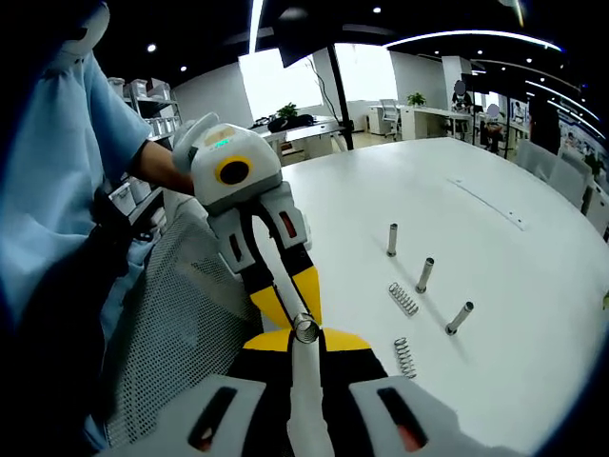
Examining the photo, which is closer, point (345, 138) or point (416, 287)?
point (416, 287)

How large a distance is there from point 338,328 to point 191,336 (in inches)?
7.09

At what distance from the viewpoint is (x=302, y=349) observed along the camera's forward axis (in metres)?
0.218

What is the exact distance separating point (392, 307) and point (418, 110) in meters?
3.799

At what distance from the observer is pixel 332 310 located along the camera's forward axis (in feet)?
0.839

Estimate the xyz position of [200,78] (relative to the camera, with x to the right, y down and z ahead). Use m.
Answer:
(-2.350, -3.432, 2.882)

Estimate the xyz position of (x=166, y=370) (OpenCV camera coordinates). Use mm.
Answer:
(-143, 136, 128)

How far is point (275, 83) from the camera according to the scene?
3310 millimetres

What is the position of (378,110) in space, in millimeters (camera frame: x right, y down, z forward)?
(1528, -2722, 3571)

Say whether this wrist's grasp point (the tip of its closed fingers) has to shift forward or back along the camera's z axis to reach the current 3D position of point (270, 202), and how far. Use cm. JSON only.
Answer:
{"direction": "forward", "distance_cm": 5.1}

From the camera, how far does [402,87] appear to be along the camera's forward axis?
3616 millimetres

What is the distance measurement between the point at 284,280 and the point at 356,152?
68.0cm

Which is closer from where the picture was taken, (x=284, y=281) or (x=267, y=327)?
(x=267, y=327)

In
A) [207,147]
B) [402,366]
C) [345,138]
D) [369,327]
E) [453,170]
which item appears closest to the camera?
[207,147]

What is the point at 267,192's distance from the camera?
0.179 m

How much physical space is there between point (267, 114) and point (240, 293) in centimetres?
440.9

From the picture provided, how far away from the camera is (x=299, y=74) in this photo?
3.252 meters

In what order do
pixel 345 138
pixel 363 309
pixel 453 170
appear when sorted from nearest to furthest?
pixel 363 309 < pixel 453 170 < pixel 345 138

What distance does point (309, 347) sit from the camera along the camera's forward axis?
22.0 cm

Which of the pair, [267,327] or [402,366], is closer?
[402,366]

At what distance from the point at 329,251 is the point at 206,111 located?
15.139ft

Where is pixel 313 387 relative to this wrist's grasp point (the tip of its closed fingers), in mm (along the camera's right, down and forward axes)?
(2, 106, 52)

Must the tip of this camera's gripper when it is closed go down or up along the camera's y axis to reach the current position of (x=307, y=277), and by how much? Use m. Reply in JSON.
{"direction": "up", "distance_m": 0.029}

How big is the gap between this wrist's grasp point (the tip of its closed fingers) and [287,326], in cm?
2.8

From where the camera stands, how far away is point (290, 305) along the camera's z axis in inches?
10.85

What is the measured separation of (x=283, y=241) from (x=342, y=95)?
1.022 metres

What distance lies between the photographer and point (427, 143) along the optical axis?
0.811m
